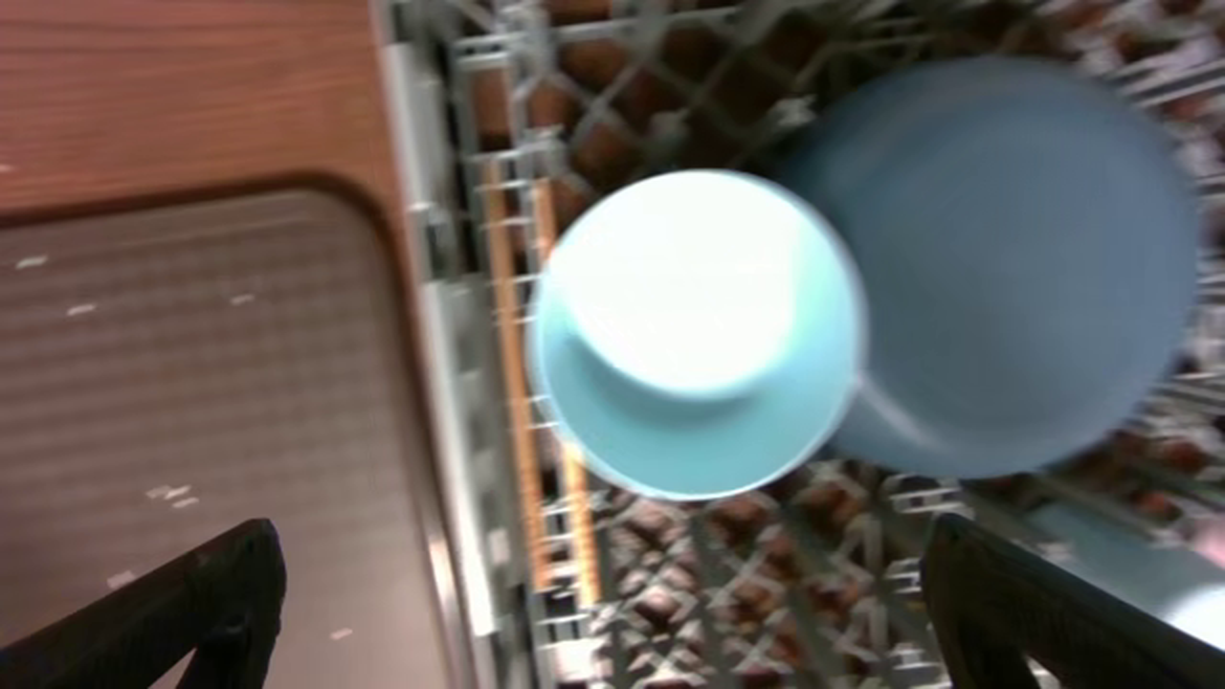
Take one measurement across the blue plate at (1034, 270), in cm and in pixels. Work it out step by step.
True size ≈ 17.7 cm
Edges: (961, 60), (1046, 465)
Size in the image = √((1046 − 961)² + (465 − 60)²) = 414 px
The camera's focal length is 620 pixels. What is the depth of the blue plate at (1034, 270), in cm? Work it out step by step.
Distance = focal length × true size / size in the image = 620 × 17.7 / 414 = 26.5 cm
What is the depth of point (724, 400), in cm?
26.5
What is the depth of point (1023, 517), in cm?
35.2
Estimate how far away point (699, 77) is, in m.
0.333
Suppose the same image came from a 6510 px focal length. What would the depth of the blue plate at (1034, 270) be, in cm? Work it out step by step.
Distance = focal length × true size / size in the image = 6510 × 17.7 / 414 = 278.3 cm
